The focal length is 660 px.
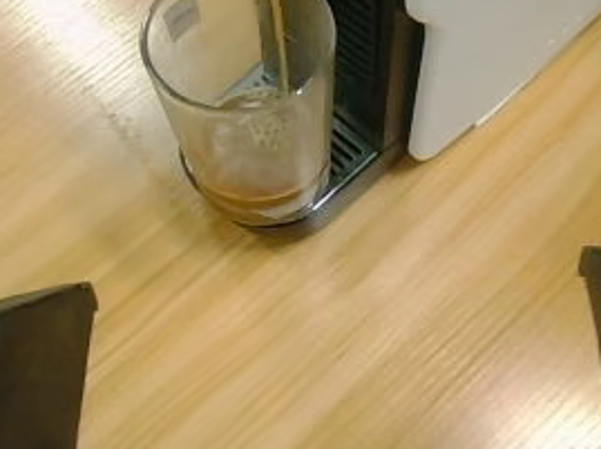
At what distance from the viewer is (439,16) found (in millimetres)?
266

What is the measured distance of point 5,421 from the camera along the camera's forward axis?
9.0 centimetres

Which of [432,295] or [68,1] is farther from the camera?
[68,1]

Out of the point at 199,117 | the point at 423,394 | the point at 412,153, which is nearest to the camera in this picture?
the point at 199,117

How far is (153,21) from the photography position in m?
0.267

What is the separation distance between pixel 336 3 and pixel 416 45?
36 millimetres

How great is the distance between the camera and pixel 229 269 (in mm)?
330

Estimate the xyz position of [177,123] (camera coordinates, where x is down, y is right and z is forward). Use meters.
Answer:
(-0.038, -0.048, 0.270)

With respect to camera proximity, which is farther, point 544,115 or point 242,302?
point 544,115

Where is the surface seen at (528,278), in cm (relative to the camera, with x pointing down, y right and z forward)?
(2.6, 11.2, 32.1)

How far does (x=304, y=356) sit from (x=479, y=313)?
0.283ft

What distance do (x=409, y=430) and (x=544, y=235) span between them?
0.404 ft

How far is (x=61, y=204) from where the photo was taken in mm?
353

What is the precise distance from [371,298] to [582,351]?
0.102m

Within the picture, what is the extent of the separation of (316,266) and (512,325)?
0.325 ft

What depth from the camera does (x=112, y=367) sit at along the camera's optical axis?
30.6 cm

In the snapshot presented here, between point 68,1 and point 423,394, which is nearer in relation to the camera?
point 423,394

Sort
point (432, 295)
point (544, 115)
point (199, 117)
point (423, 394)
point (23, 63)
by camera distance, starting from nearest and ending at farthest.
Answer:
1. point (199, 117)
2. point (423, 394)
3. point (432, 295)
4. point (544, 115)
5. point (23, 63)

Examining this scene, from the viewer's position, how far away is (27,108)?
386mm

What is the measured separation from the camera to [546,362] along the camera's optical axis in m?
0.298

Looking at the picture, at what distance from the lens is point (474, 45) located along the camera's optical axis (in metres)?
0.304

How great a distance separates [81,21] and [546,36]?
0.262m

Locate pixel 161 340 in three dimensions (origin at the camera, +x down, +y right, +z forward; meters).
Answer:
(0.055, -0.066, 0.312)
